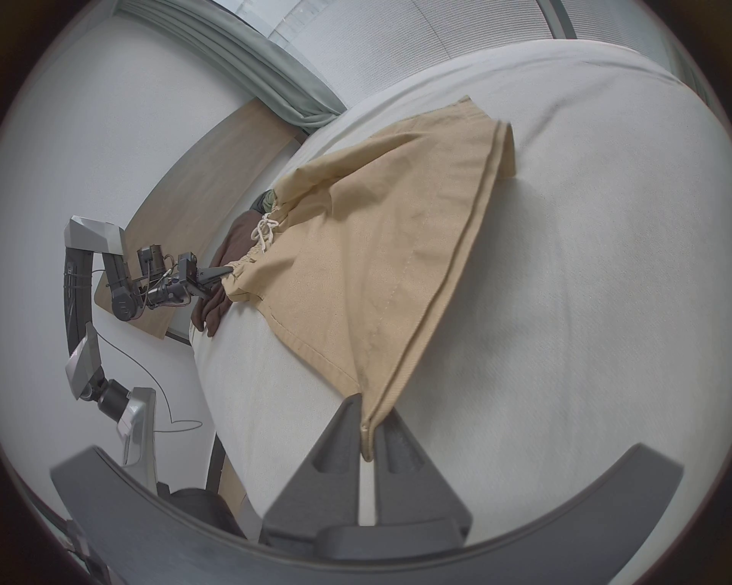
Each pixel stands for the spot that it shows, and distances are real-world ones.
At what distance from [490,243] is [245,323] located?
34.3 cm

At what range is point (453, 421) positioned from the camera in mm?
84

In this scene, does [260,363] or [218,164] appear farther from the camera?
[218,164]

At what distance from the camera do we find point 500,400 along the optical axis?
76 mm

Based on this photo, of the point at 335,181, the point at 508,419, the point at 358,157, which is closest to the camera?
the point at 508,419

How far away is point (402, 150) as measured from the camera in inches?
5.37

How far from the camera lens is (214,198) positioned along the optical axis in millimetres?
769

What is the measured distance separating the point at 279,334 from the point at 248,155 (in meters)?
1.192

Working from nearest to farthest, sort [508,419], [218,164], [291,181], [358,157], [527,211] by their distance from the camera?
[508,419] → [527,211] → [358,157] → [291,181] → [218,164]

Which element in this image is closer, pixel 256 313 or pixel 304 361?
pixel 304 361

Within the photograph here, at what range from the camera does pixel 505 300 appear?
94 mm

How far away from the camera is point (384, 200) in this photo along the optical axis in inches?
6.11

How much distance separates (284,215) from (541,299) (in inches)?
15.09

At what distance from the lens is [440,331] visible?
4.36 inches

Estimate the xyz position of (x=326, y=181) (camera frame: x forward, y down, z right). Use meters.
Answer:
(0.247, -0.153, -0.053)

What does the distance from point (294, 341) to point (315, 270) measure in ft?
0.244

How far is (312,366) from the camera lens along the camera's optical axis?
0.505 feet

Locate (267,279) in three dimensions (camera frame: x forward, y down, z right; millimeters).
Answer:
(263, -20, -140)

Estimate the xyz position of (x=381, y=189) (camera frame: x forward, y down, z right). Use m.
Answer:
(0.157, -0.088, 0.013)

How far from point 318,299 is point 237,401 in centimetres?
18.7

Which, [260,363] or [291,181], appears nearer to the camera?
[260,363]

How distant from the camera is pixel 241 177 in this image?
85.9 cm

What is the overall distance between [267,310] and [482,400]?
0.242m
